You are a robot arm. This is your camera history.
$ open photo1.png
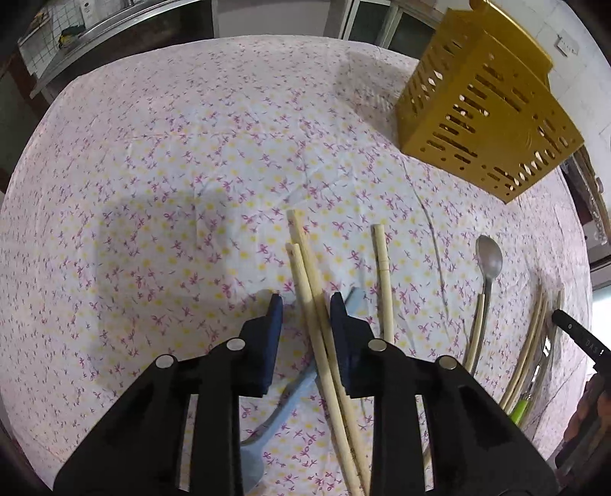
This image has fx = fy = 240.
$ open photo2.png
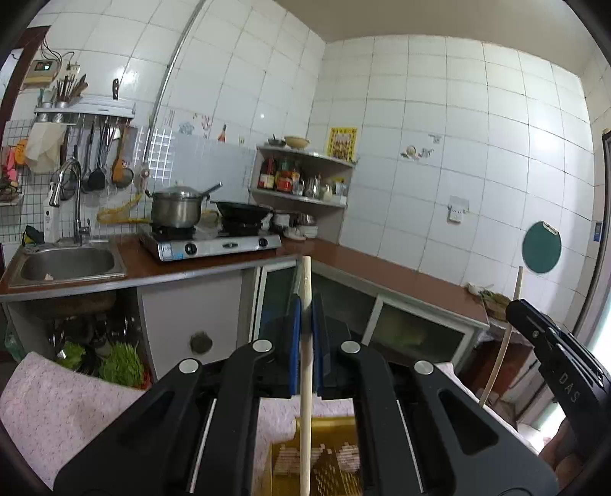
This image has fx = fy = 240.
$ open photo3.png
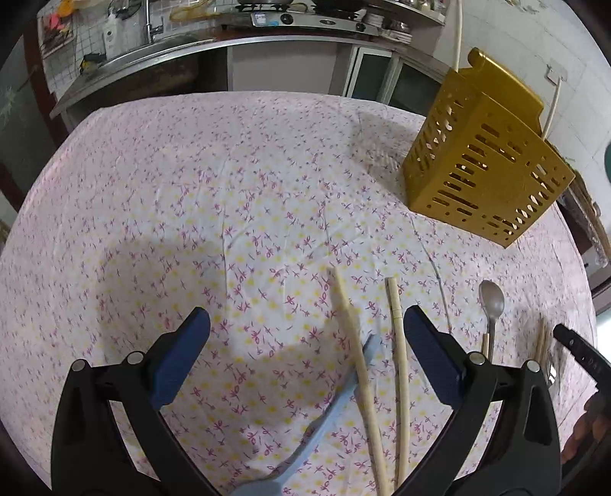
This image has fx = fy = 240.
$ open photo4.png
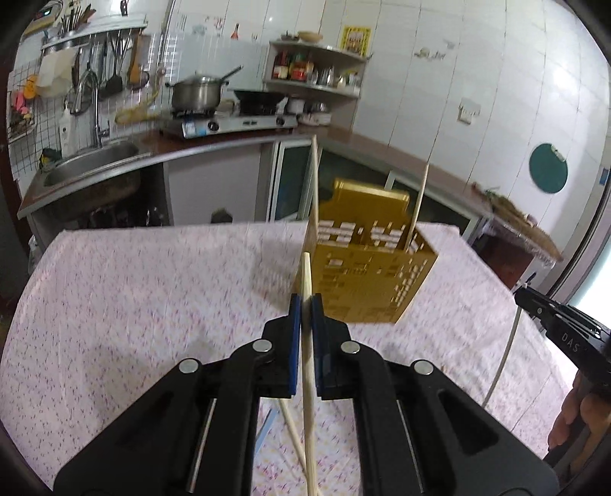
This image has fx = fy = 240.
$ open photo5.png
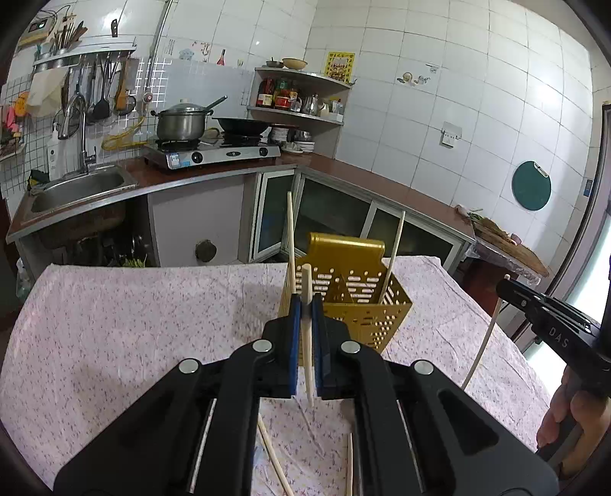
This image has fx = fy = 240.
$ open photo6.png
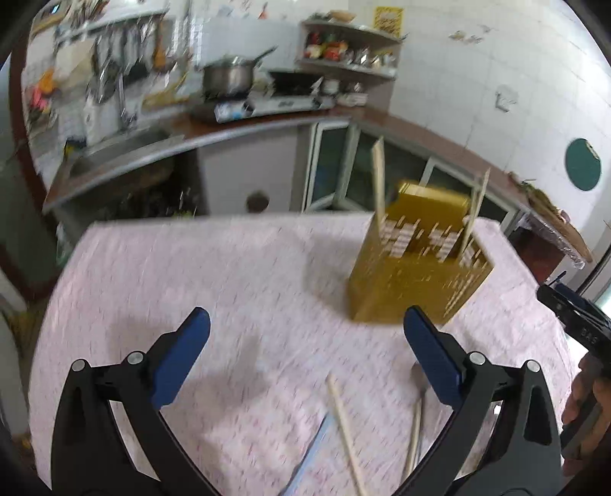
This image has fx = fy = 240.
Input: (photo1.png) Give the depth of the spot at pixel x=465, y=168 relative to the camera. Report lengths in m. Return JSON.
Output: {"result_m": 0.173}
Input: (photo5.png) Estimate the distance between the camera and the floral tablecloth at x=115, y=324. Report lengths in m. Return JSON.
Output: {"result_m": 0.261}
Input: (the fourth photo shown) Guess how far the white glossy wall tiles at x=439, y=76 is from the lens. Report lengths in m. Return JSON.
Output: {"result_m": 1.139}
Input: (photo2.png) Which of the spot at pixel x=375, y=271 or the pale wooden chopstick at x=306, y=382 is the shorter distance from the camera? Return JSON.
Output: {"result": "pale wooden chopstick at x=306, y=382"}
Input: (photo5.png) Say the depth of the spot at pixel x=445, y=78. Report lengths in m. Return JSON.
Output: {"result_m": 1.139}
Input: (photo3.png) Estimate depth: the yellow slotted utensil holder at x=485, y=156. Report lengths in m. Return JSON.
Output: {"result_m": 0.137}
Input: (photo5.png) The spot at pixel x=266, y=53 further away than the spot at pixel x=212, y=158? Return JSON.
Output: {"result": true}
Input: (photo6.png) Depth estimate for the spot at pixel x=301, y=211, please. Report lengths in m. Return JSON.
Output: {"result_m": 1.460}
